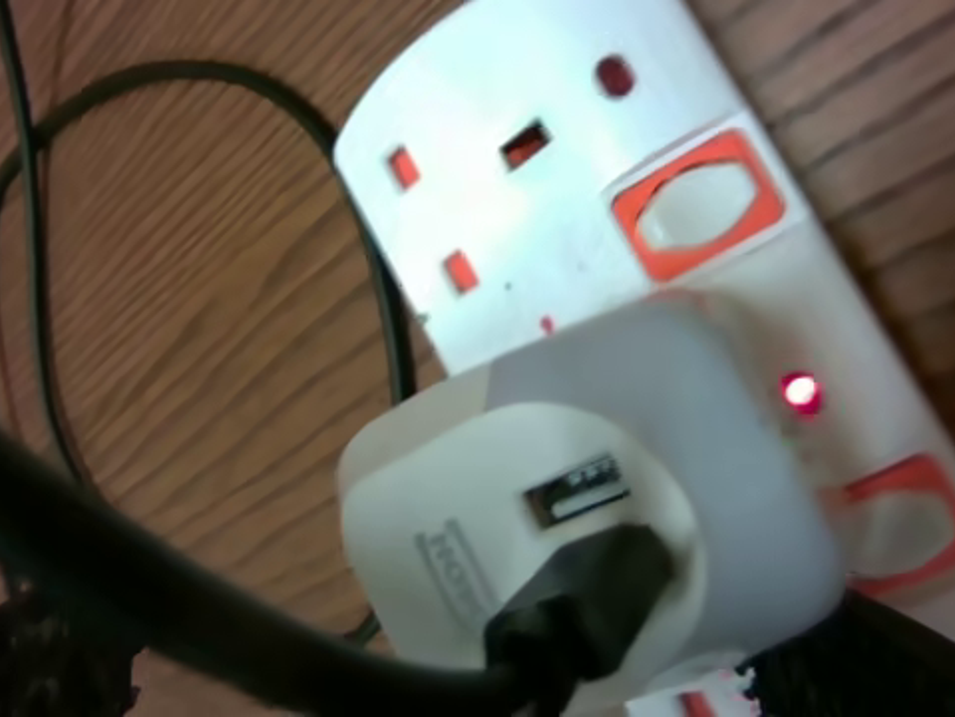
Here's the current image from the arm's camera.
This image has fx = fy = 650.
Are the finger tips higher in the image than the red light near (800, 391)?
No
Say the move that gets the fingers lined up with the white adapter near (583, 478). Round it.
Right: 1 cm / up: 3 cm
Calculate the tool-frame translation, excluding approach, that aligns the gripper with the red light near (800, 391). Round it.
Right: 5 cm / up: 3 cm
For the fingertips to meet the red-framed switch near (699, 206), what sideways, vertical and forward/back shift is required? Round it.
Right: 4 cm / up: 5 cm / forward: 3 cm
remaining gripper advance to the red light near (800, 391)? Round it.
Approximately 1 cm
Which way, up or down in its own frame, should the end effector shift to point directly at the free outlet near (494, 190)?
Up
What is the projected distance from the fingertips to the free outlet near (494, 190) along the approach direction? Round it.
Approximately 4 cm
